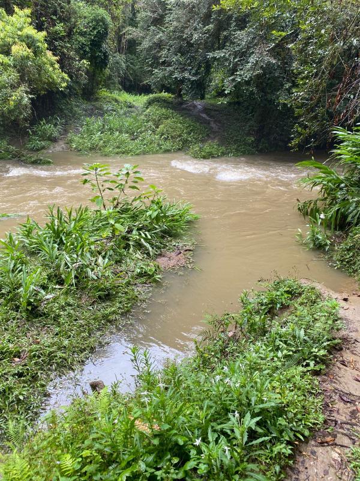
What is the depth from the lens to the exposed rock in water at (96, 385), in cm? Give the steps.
Edge pixels: (89, 386), (105, 386)
Actual span across the view ≈ 13.6 cm
Span in the image = 105 − 89 = 16 px
Focal length ≈ 340 px
Depth = focal length × actual span / span in the image = 340 × 13.6 / 16 = 289.0 cm
